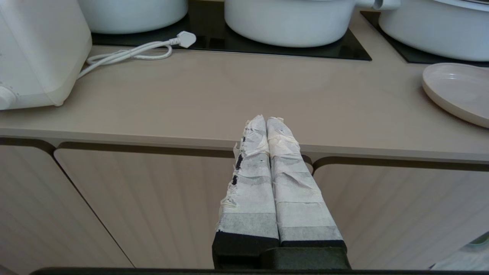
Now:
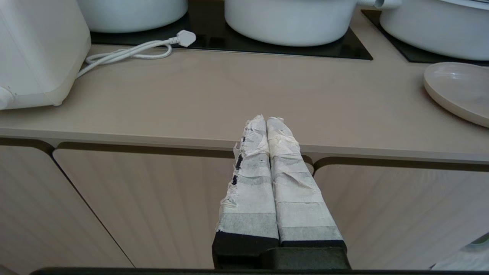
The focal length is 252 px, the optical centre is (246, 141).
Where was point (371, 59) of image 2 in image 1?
[370, 59]
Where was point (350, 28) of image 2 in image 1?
[349, 29]
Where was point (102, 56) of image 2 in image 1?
[103, 57]
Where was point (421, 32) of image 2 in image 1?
[420, 33]
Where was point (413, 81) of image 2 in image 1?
[412, 82]
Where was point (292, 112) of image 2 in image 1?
[292, 112]
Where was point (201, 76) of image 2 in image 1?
[202, 77]
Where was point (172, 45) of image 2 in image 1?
[172, 46]
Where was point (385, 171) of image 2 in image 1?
[384, 171]
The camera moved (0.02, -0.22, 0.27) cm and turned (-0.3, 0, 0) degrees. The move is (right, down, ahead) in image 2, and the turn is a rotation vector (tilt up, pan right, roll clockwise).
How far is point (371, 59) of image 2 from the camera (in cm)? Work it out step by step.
Same point in image 1: (370, 59)
Lens distortion: small
Without the rotation = (370, 59) rotated by (0.3, 0, 0) degrees = (370, 58)
Shift in x = 370 - 371 = -1 px, too small to triangulate
Depth by eye ≈ 54.8 cm
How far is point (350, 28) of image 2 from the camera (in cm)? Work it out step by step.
Same point in image 1: (349, 29)
Lens distortion: small
Without the rotation = (349, 29) rotated by (0.3, 0, 0) degrees = (349, 27)
Shift in x = 349 - 350 = -1 px, too small to triangulate
Depth by eye ≈ 67.1 cm
